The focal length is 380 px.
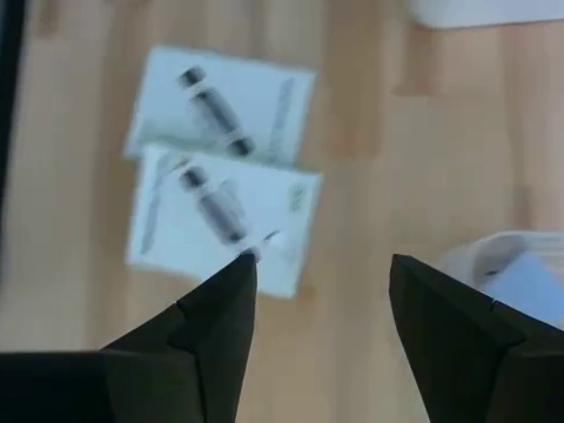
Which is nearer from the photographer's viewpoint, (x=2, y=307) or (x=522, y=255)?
(x=522, y=255)

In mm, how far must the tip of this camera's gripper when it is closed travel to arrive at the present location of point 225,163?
155

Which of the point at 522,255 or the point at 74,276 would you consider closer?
the point at 522,255

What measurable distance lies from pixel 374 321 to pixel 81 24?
31.1 centimetres

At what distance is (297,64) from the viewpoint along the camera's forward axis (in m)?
0.285

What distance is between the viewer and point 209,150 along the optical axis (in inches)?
10.20

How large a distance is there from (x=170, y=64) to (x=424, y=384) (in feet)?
0.864

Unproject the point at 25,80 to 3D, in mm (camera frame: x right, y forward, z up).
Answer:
(-194, 293, 99)

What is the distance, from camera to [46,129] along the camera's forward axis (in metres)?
0.287

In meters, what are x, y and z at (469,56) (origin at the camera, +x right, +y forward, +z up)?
(0.141, 0.281, 0.116)

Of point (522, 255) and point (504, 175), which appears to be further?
point (504, 175)

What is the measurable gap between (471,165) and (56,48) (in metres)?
0.322

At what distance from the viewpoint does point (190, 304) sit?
0.240 ft

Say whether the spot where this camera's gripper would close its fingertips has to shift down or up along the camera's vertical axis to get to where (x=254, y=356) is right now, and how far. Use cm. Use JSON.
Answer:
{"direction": "down", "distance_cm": 8.1}

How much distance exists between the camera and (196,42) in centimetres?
29.1

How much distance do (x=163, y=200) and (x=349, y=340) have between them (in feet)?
0.513

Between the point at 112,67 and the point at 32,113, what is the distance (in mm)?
68

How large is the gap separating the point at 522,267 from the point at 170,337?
0.791 feet

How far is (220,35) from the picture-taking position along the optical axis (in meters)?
0.291

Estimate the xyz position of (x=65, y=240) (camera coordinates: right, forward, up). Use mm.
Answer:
(-155, 277, -21)

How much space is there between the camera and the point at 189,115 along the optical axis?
10.56 inches

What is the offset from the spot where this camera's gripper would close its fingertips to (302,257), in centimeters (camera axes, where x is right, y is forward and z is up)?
(0.0, 15.9, -1.4)

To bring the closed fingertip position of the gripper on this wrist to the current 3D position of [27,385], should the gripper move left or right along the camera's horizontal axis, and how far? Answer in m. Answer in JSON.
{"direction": "left", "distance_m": 0.036}

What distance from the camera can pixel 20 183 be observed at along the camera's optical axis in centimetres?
28.3

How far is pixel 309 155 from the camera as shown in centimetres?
27.7
